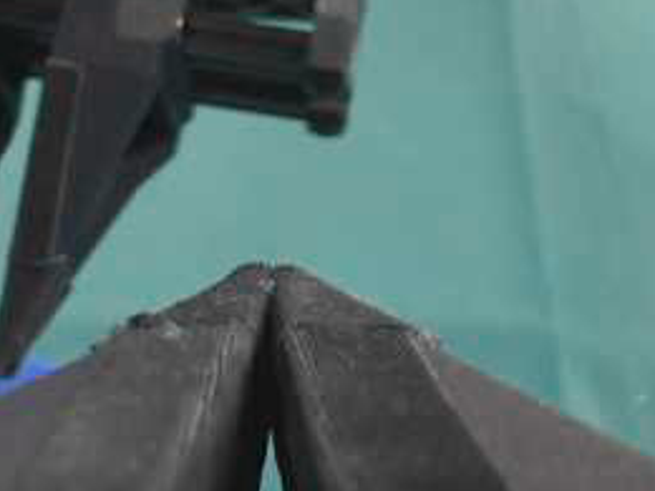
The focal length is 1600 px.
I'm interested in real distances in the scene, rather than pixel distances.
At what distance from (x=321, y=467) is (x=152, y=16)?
0.249 metres

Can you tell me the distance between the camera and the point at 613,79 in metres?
0.599

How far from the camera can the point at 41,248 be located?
0.300 meters

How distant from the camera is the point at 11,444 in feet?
0.242

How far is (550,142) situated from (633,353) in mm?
99

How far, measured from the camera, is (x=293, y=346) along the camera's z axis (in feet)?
0.318

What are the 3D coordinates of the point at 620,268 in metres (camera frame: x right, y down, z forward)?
(0.096, 0.007, 0.531)

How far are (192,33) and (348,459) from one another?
0.267 metres

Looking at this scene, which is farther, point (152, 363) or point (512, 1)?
point (512, 1)

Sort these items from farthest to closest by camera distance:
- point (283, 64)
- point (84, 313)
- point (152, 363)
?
point (84, 313), point (283, 64), point (152, 363)

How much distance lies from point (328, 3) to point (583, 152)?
0.254 meters

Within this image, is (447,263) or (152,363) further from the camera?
(447,263)

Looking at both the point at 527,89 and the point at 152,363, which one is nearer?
the point at 152,363

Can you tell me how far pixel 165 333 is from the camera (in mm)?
97

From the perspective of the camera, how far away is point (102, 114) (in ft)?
1.006

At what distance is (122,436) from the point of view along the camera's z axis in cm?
7.6

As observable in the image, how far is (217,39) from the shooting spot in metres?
0.335

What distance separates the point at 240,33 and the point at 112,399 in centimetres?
25.9

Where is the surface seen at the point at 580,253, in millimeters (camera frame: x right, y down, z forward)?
(84, 2, 535)

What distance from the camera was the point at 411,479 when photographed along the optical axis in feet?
0.231

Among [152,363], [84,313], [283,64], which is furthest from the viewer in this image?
[84,313]

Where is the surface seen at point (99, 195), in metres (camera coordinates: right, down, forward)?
(-0.044, -0.010, 0.311)

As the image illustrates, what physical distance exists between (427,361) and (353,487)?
2.2cm
